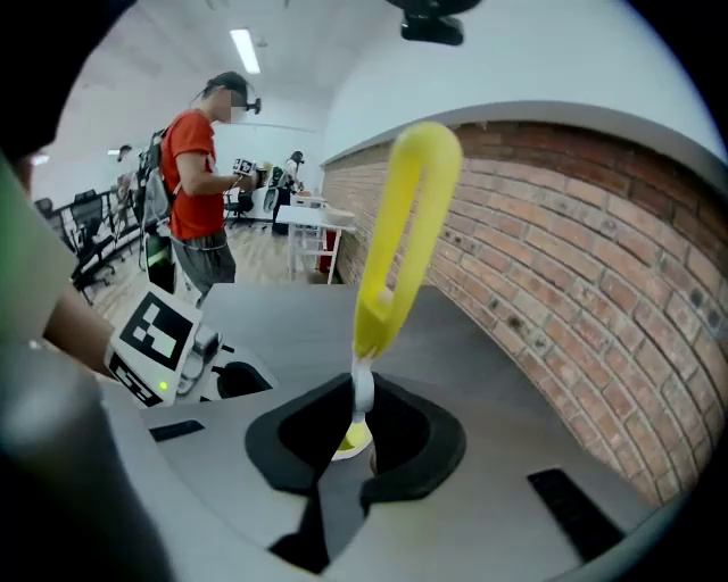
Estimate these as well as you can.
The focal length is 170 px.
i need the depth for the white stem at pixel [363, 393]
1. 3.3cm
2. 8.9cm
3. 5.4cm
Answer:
2. 8.9cm
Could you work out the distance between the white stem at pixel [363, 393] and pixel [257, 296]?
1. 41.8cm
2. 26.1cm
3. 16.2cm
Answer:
1. 41.8cm
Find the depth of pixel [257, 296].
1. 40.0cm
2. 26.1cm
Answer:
1. 40.0cm
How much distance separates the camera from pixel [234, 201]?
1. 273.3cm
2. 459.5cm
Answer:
1. 273.3cm
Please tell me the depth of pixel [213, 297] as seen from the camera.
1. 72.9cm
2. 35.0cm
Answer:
2. 35.0cm
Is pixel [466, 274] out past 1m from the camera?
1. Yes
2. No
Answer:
2. No
